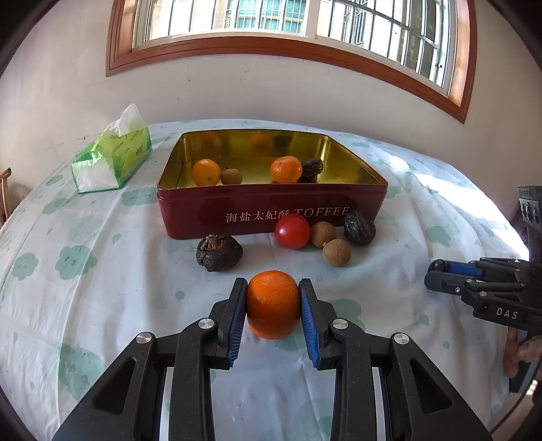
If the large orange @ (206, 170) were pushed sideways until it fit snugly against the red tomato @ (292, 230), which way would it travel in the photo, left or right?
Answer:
right
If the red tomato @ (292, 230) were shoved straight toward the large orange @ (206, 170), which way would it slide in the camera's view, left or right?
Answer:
left
